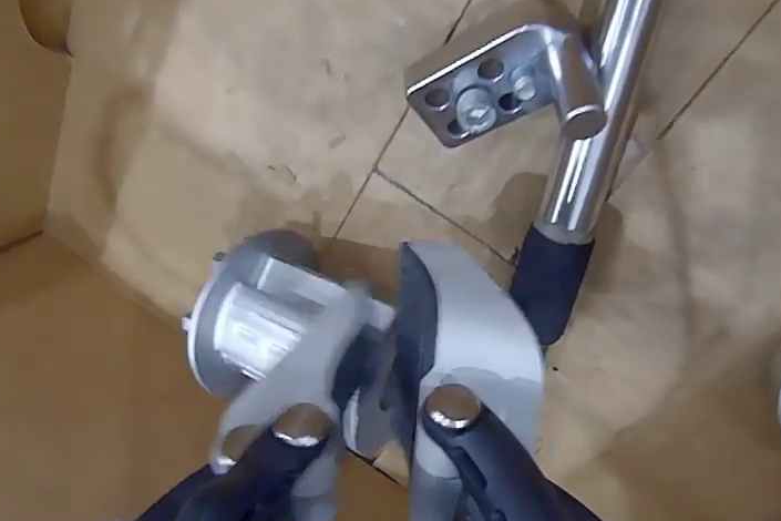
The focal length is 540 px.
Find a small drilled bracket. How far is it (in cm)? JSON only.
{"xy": [511, 65], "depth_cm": 12.6}
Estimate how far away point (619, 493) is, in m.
0.195
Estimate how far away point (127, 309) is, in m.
0.223
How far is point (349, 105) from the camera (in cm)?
16.2
